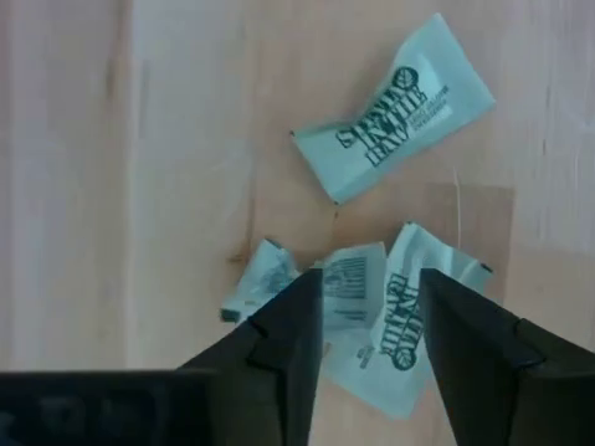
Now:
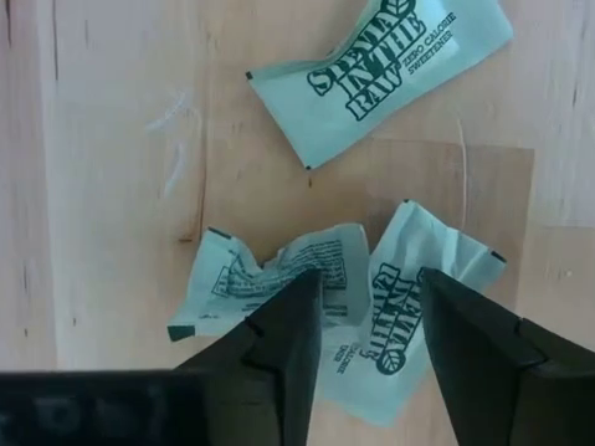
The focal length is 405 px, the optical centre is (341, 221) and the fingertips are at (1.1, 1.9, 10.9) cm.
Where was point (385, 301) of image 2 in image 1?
[397, 305]
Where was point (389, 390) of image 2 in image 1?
[404, 384]
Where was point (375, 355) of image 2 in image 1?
[391, 352]
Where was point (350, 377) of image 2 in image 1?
[370, 371]
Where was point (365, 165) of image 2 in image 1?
[380, 201]
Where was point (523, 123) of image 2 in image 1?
[505, 168]
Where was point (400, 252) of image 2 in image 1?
[407, 264]
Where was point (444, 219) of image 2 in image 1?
[441, 238]
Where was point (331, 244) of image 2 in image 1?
[353, 262]
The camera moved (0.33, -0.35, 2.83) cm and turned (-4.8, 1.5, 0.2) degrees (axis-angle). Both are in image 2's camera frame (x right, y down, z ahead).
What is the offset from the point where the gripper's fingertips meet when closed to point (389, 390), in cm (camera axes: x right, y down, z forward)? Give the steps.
Match in image 1: (404, 384)
Lens distortion: small
Without the rotation = (404, 384) rotated by (4.8, -1.5, -0.2) degrees = (392, 345)
Parallax in y = 345 - 390 = -45 px
Pixels from centre = 345 - 221 = 124 px
Depth = (focal length × move down - pixels from centre × move ahead) / parallax = (405 × (-0.35) - 124 × 2.83) / (-45) = (-141.75 - 350.92) / (-45) = -492.67 / (-45) = 10.9 cm
Right of the camera = (x - centre x) × depth / focal length = (389 - 341) × 10.9 / 405 = 1.3 cm
Down from the camera = (y - centre y) × depth / focal length = (390 - 221) × 10.9 / 405 = 4.5 cm
Offset = (right, down, depth) - fingertips = (1.3, 4.5, 10.9) - (1.1, 1.9, 10.9) = (0.2, 2.6, 0.0) cm
Would the fingertips close on that exact spot? no
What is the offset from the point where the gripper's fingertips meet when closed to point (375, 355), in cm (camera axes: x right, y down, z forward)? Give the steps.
Match in image 1: (391, 352)
Lens distortion: small
Without the rotation = (391, 352) rotated by (4.8, -1.5, -0.2) degrees = (380, 315)
Parallax in y = 315 - 355 = -40 px
Pixels from centre = 315 - 221 = 94 px
Depth = (focal length × move down - pixels from centre × move ahead) / parallax = (405 × (-0.35) - 94 × 2.83) / (-40) = (-141.75 - 266.02) / (-40) = -407.77 / (-40) = 10.2 cm
Right of the camera = (x - centre x) × depth / focal length = (375 - 341) × 10.2 / 405 = 0.9 cm
Down from the camera = (y - centre y) × depth / focal length = (355 - 221) × 10.2 / 405 = 3.4 cm
Offset = (right, down, depth) - fingertips = (0.9, 3.4, 10.2) - (1.1, 1.9, 10.9) = (-0.2, 1.5, -0.7) cm
Would the fingertips close on that exact spot? maybe
